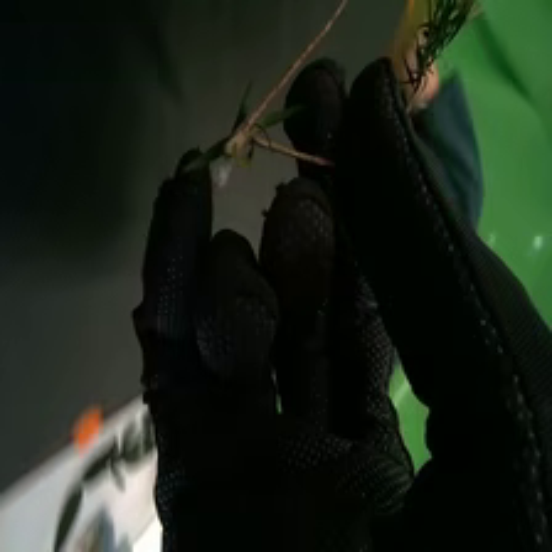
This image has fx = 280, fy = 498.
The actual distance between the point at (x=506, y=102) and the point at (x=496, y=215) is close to 27.2 centimeters.
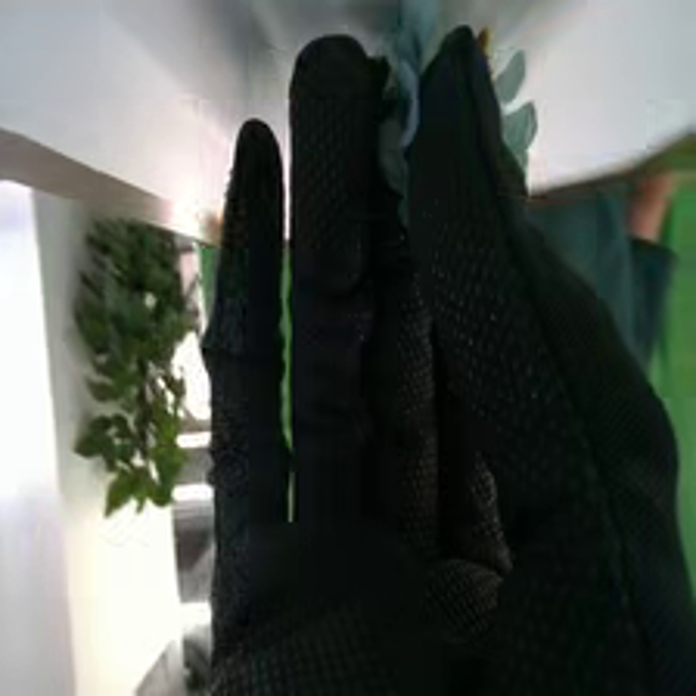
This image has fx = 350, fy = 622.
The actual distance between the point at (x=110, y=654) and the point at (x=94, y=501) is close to 56.9 centimeters.
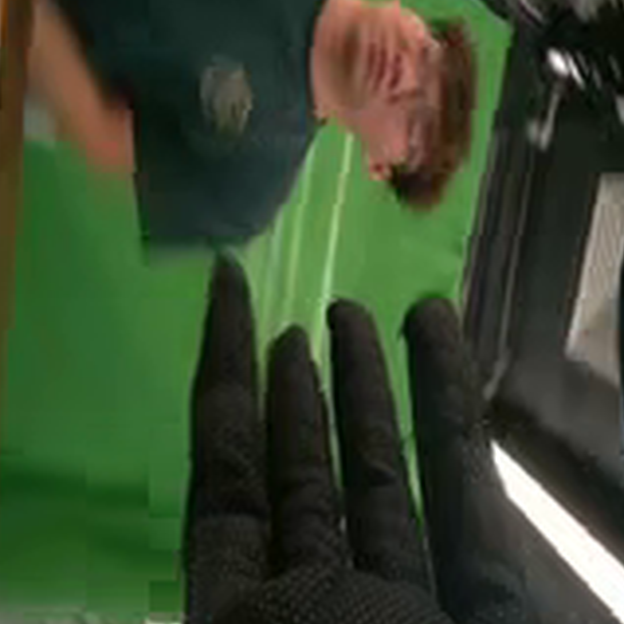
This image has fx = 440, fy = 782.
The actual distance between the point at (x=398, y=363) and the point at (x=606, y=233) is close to 116.3 centimeters.
